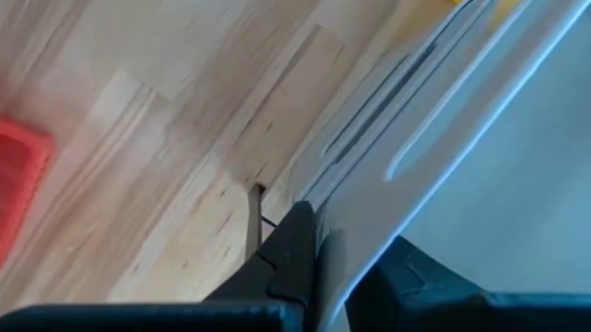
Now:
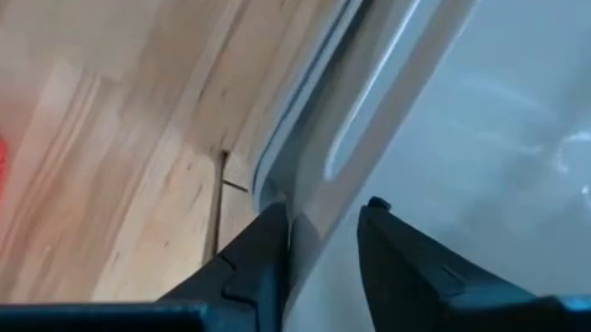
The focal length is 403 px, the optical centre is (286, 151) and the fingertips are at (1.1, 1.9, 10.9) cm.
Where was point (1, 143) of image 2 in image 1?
[51, 141]
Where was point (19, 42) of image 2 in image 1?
[89, 45]
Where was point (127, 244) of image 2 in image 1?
[147, 259]
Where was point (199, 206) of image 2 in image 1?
[224, 235]
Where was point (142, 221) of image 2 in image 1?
[166, 239]
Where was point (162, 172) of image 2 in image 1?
[195, 194]
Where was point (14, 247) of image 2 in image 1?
[38, 243]
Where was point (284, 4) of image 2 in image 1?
[342, 52]
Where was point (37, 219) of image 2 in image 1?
[67, 219]
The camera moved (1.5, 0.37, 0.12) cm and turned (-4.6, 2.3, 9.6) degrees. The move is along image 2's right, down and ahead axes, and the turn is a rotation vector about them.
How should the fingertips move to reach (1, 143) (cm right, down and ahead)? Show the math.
Same point in image 1: (51, 141)
Lens distortion: small
With the camera's turn undone = (51, 141) rotated by (4.6, -2.3, -9.6) degrees = (27, 150)
Parallax in x = 27 - 1 = 26 px
Pixels from centre = 27 - 286 = -259 px
Depth = (focal length × move right - pixels from centre × move ahead) / parallax = (403 × 1.5 - (-259) × 0.12) / 26 = (604.5 - (-31.08)) / 26 = 635.58 / 26 = 24.4 cm
Right of the camera ≈ -17.5 cm
Down from the camera ≈ -0.5 cm
Offset = (right, down, depth) - fingertips = (-17.5, -0.5, 24.4) - (1.1, 1.9, 10.9) = (-18.6, -2.4, 13.5) cm
Between the fingers? no
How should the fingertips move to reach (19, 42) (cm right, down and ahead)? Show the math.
Same point in image 1: (89, 45)
Lens distortion: small
With the camera's turn undone = (89, 45) rotated by (4.6, -2.3, -9.6) degrees = (46, 45)
Parallax in x = 46 - 19 = 27 px
Pixels from centre = 46 - 286 = -240 px
Depth = (focal length × move right - pixels from centre × move ahead) / parallax = (403 × 1.5 - (-240) × 0.12) / 27 = (604.5 - (-28.8)) / 27 = 633.3 / 27 = 23.5 cm
Right of the camera ≈ -15.9 cm
Down from the camera ≈ -6.4 cm
Offset = (right, down, depth) - fingertips = (-15.9, -6.4, 23.5) - (1.1, 1.9, 10.9) = (-17.0, -8.3, 12.6) cm
Between the fingers? no
